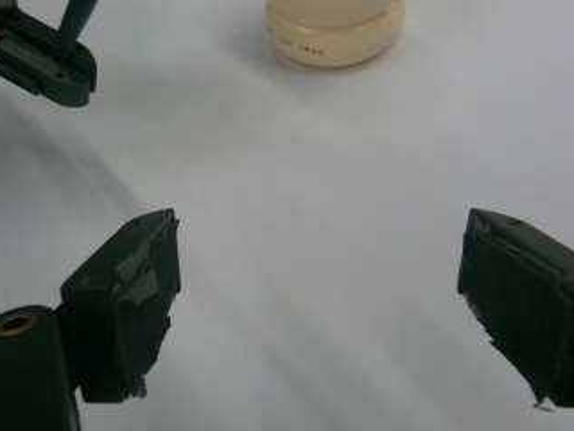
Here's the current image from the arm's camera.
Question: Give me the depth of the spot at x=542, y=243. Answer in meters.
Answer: approximately 0.079 m

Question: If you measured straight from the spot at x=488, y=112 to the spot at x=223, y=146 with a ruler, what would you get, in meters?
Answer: approximately 0.171 m

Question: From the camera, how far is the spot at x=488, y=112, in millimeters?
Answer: approximately 248 mm

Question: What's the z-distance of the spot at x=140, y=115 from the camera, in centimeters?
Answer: approximately 27.6 cm

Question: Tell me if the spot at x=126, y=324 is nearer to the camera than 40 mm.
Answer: no

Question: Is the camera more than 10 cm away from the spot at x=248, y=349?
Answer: yes

